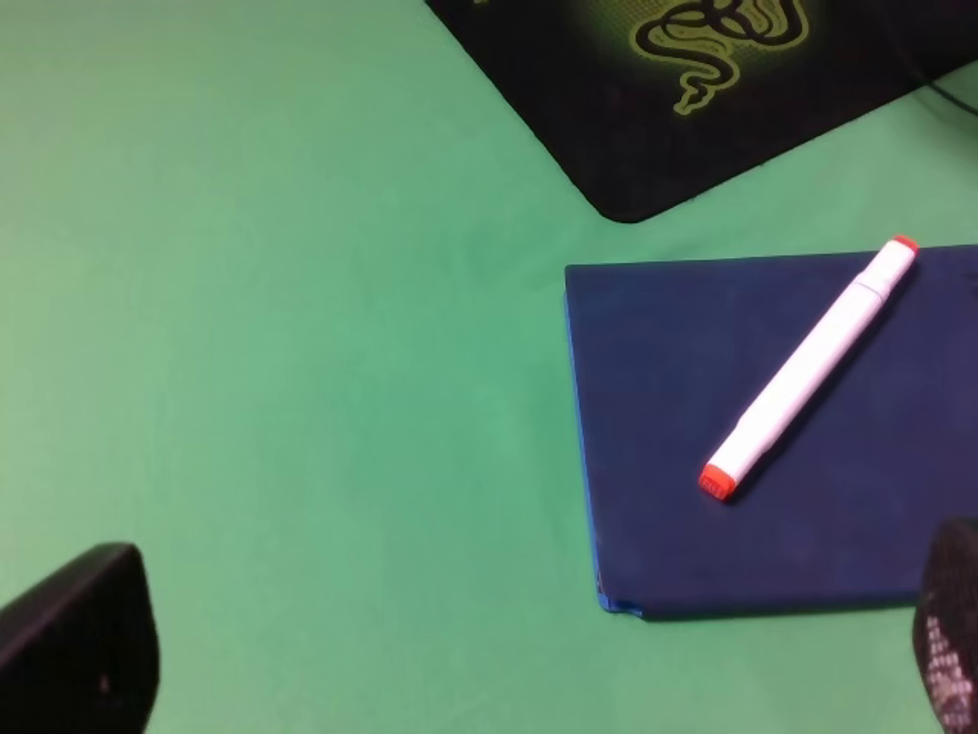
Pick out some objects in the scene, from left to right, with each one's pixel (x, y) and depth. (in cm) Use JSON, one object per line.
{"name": "black mouse pad", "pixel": [645, 106], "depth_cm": 49.7}
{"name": "white and red marker", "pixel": [775, 407], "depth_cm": 37.6}
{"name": "dark blue book", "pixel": [845, 508], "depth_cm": 36.5}

